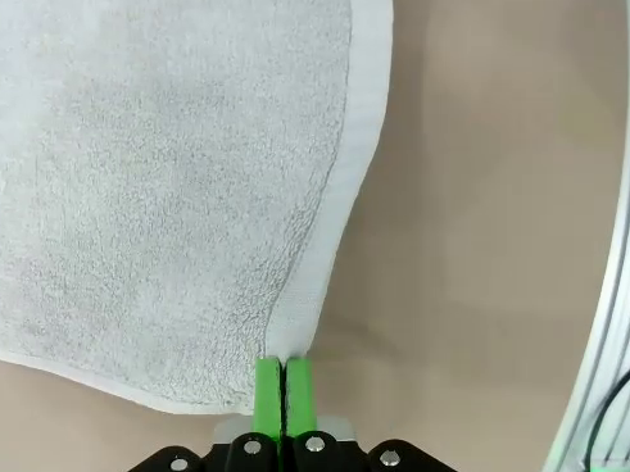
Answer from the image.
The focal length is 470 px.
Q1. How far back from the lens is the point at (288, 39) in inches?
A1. 8

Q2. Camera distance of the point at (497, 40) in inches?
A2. 8

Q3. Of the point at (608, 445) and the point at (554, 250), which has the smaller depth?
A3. point at (554, 250)

